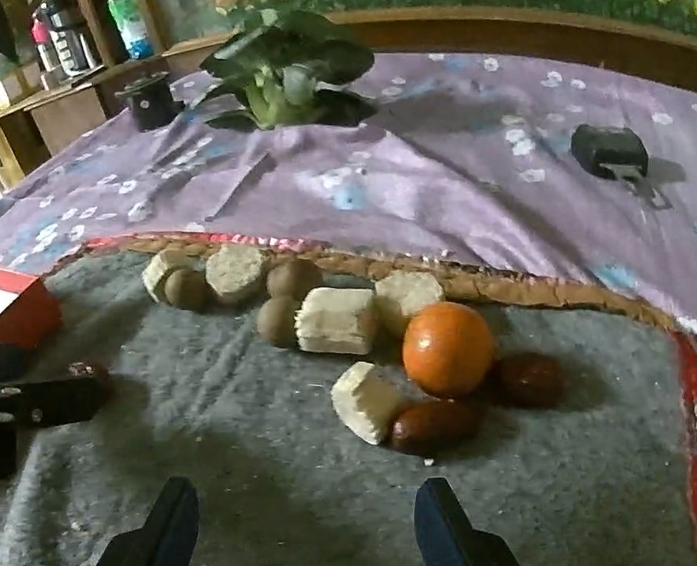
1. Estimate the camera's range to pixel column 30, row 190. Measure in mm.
approx. 494 millimeters
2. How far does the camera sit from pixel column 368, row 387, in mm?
approx. 162 millimeters
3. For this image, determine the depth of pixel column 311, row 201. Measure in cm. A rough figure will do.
approx. 32 centimeters
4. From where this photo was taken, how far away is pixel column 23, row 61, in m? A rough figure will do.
approx. 1.64 meters
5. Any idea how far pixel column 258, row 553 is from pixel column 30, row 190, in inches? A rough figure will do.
approx. 21 inches
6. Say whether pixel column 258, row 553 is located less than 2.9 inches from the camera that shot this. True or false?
false
